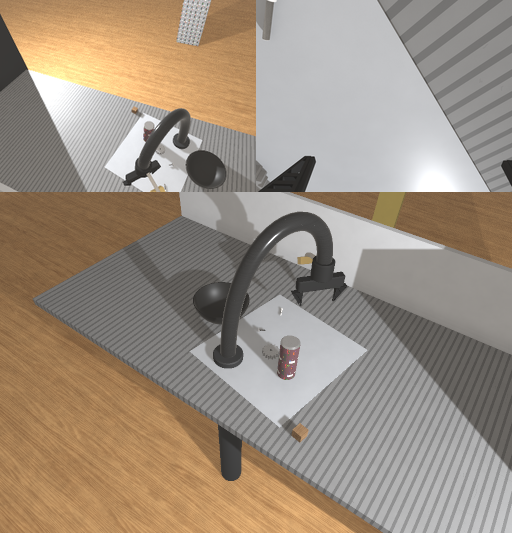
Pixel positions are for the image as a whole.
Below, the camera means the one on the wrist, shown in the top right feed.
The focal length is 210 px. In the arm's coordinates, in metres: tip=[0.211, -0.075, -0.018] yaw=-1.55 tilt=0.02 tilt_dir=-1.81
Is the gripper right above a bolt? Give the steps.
Bolt: at (268, 19)
Spot straight below the gripper: (400, 89)
Offset right in the image ≈ -0.093 m
Offset up in the image ≈ 0.060 m
Image right, in the arm's axes = (cos(yaw), sin(yaw)) = (cos(-1.55), sin(-1.55)) = (0.021, -1.000)
Image up, in the arm's axes = (-sin(yaw), cos(yaw)) = (1.000, 0.021)
Move = offset right · image right + offset up · image up = -0.093 · (0.021, -1.000) + 0.060 · (1.000, 0.021) = (0.058, 0.094) m
New position = tip + move = (0.211, -0.075) + (0.058, 0.094) = (0.269, 0.019) m
Distance to move = √(0.058² + 0.094²) = 0.110 m
Lined up (within 0.02 m)? 0.110 ≥ 0.02, so no
